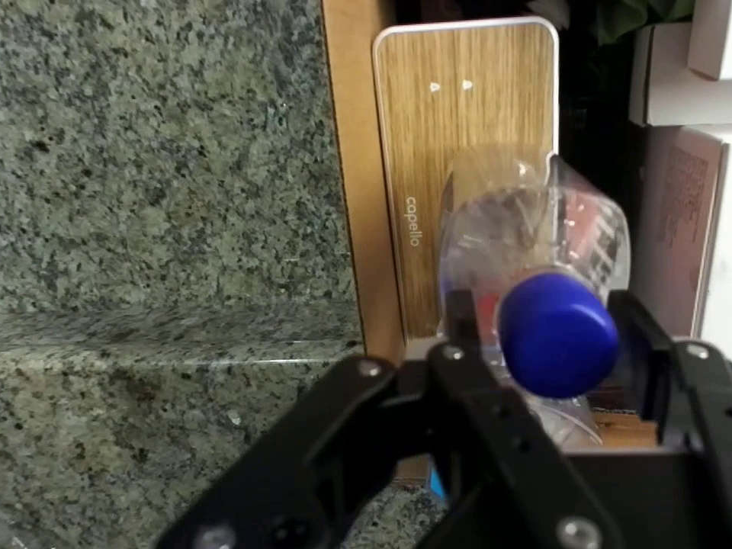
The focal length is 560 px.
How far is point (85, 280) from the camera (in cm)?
53.0
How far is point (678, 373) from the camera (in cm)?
11.7
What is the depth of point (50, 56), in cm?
45.8
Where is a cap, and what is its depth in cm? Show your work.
Position in the image: (557, 330)
Edges: (506, 360), (606, 310)
Size in pixels = √((606 − 506)² + (360 − 310)²) = 112 px
Real size ≈ 3.0 cm
Depth = focal length × real size ÷ size in pixels = 560 × 3.0 ÷ 112 = 15.0 cm
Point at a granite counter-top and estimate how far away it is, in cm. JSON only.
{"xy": [117, 402], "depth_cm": 43.8}
